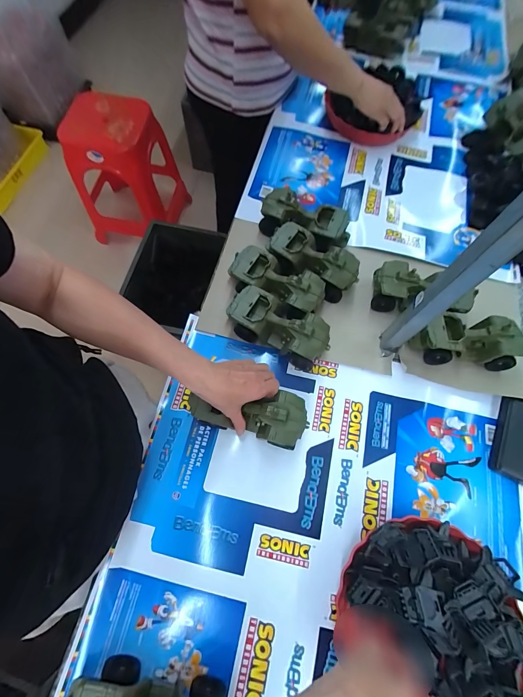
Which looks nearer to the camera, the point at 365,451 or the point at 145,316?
the point at 145,316

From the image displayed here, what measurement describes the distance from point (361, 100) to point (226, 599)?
97.4cm

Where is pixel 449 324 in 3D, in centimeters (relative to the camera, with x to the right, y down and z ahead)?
(33.7, -4.2, 54.5)

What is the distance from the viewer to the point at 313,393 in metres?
0.54

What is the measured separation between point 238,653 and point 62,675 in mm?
228

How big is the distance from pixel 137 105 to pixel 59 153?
838 mm

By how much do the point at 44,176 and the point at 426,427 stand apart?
2225 millimetres

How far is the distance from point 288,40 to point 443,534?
32.99 inches

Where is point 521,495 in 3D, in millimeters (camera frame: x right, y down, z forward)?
(423, 239, 491)

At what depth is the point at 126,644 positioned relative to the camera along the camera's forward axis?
1.341 ft

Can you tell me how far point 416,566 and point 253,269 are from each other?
1.739 ft

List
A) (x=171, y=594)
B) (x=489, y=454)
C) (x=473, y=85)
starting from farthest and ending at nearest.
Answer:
(x=473, y=85), (x=489, y=454), (x=171, y=594)

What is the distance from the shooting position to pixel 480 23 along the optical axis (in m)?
0.97

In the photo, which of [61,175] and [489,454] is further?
[61,175]

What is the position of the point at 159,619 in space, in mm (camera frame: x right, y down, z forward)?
(-141, 375, 419)

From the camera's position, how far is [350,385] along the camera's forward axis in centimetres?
54.9

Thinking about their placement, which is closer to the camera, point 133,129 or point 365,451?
point 365,451

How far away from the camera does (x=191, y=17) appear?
64.9 centimetres

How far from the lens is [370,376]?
556mm

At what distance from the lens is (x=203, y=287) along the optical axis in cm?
116.6

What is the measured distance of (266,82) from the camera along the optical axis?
0.74m

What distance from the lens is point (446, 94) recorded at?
2.890ft

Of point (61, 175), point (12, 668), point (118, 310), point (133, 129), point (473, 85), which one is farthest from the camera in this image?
point (61, 175)
